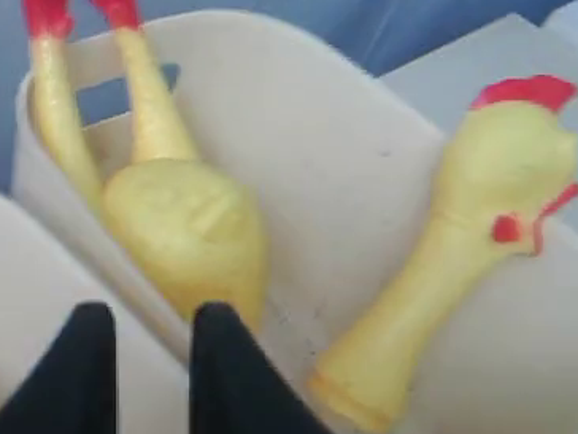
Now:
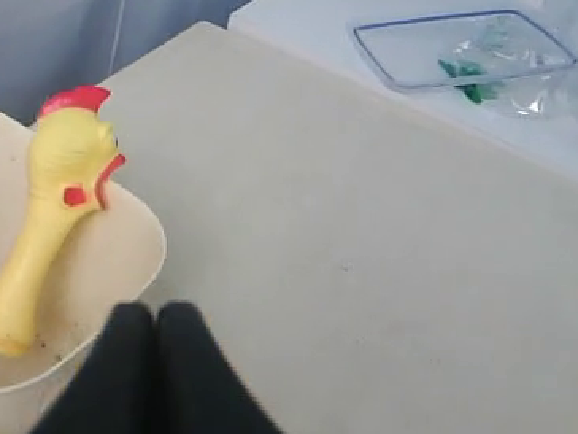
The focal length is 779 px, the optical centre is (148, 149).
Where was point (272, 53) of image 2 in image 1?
out of view
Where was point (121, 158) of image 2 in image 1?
[577, 188]
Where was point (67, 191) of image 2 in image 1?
[500, 221]
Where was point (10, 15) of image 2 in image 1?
out of view
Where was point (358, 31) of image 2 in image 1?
out of view
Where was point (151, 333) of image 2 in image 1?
on the gripper
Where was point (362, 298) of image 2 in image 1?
out of view
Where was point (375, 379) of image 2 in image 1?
out of view
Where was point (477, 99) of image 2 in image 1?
out of view
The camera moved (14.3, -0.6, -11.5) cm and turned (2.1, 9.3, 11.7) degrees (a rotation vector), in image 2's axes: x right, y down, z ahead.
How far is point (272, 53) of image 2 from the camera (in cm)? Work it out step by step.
Same point in image 1: out of view, so can't triangulate
Estimated depth ≈ 97.6 cm
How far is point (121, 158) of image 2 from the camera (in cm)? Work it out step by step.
Same point in image 1: (577, 188)
Lens distortion: too large to triangulate
Estimated depth ≈ 47.3 cm
